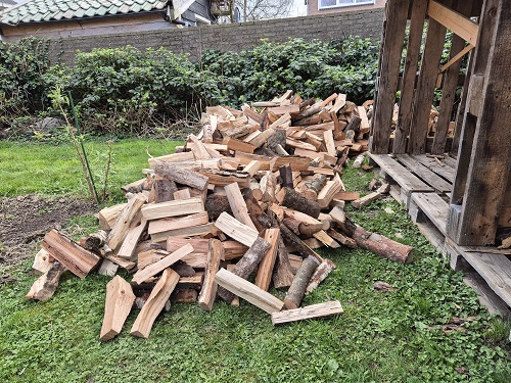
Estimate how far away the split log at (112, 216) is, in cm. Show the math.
Opposite edges: (120, 203), (103, 229)
Real size ≈ 27.9 cm
Size in pixels = √((120 - 103)² + (229 - 203)²) = 31 px
Focal length ≈ 350 px
Distance from the camera = focal length × real size / size in pixels = 350 × 27.9 / 31 = 315.0 cm
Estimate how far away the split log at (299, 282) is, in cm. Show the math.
Opposite edges: (312, 256), (288, 309)
Real size ≈ 41.6 cm
Size in pixels = √((312 - 288)² + (309 - 256)²) = 58 px
Distance from the camera = focal length × real size / size in pixels = 350 × 41.6 / 58 = 251.0 cm
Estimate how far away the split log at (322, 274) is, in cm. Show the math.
Opposite edges: (333, 262), (305, 292)
Real size ≈ 30.7 cm
Size in pixels = √((333 - 305)² + (292 - 262)²) = 41 px
Distance from the camera = focal length × real size / size in pixels = 350 × 30.7 / 41 = 262.1 cm
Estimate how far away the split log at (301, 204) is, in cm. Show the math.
Opposite edges: (284, 196), (320, 209)
Real size ≈ 35.4 cm
Size in pixels = √((320 - 284)² + (209 - 196)²) = 38 px
Distance from the camera = focal length × real size / size in pixels = 350 × 35.4 / 38 = 326.1 cm
